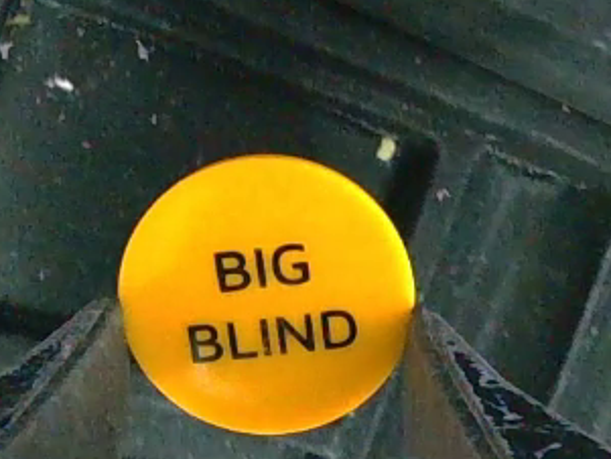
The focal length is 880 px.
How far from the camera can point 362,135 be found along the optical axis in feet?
0.663

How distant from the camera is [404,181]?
203 millimetres

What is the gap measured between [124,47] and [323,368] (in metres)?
0.082

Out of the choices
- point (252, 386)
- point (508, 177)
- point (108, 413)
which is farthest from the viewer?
point (508, 177)

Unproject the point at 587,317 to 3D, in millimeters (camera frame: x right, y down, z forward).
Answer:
(67, 21, 207)

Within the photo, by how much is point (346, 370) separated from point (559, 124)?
0.235ft

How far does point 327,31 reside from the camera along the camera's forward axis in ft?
0.532

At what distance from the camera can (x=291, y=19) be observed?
0.160 m

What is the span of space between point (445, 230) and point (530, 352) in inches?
1.76

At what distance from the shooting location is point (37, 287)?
186 mm

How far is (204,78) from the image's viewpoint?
0.621 feet

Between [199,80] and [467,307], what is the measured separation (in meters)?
0.087

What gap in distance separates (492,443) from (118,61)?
0.413 ft

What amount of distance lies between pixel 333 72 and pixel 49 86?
0.192 ft

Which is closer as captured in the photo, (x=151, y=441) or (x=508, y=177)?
(x=151, y=441)

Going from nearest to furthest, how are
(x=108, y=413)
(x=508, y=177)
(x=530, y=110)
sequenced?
(x=108, y=413) < (x=530, y=110) < (x=508, y=177)

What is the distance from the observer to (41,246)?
185 millimetres

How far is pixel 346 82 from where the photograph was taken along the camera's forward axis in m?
0.180

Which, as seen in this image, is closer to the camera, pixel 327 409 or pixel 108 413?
pixel 108 413

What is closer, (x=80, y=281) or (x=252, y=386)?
(x=252, y=386)

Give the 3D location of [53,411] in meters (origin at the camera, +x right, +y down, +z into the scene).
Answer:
(-0.027, 0.020, 0.095)

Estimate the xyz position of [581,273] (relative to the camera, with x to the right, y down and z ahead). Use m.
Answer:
(0.067, 0.011, 0.211)

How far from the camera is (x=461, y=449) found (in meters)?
0.087
